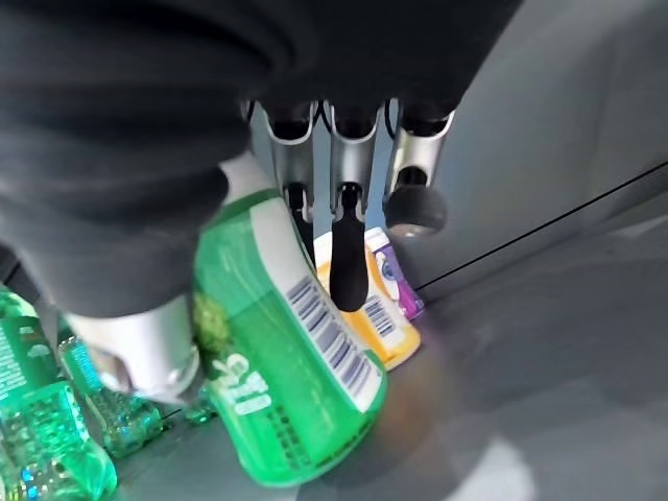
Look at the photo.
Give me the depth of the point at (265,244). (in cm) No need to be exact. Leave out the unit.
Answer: 9
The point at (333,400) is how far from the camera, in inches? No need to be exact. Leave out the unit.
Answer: 4
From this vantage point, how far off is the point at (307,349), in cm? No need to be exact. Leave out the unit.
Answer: 9
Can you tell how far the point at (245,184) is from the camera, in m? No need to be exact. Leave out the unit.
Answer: 0.09
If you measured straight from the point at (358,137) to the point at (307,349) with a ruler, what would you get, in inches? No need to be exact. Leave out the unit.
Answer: 3
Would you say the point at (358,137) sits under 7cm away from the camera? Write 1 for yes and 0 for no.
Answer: 0
